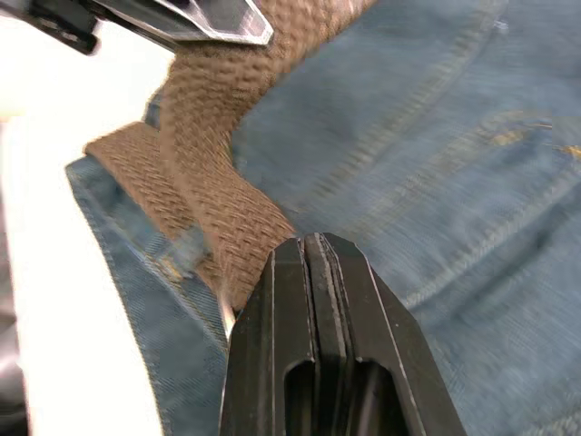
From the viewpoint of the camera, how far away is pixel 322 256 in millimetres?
77

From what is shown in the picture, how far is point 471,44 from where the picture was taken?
0.194m

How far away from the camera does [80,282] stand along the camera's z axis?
8.82 inches

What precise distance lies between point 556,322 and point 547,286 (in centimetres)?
1.3

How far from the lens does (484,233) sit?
143 mm

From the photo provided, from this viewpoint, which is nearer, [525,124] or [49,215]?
[525,124]

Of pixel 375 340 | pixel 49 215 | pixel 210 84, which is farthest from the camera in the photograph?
pixel 49 215

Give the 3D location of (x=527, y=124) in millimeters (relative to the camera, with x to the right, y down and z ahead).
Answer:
(107, -40, 158)

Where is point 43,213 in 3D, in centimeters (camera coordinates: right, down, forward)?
(-18.4, 0.0, 26.3)

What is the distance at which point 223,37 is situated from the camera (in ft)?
0.344

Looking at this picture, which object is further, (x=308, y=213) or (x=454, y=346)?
(x=308, y=213)

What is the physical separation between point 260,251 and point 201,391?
8.2cm

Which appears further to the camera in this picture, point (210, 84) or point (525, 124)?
point (525, 124)

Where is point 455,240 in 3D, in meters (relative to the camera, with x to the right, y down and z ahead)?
(0.068, 0.011, 0.146)

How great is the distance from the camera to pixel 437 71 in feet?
0.637

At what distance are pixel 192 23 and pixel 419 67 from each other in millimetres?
142

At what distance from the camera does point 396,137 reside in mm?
181

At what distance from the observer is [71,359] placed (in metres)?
0.199

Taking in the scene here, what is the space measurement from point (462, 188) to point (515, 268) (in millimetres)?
39

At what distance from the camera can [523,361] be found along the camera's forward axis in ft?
0.402

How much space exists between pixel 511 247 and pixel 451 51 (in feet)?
0.393

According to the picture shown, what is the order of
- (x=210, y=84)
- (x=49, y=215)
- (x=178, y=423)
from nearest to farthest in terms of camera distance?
(x=210, y=84)
(x=178, y=423)
(x=49, y=215)

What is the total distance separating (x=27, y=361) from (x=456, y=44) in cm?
29.8
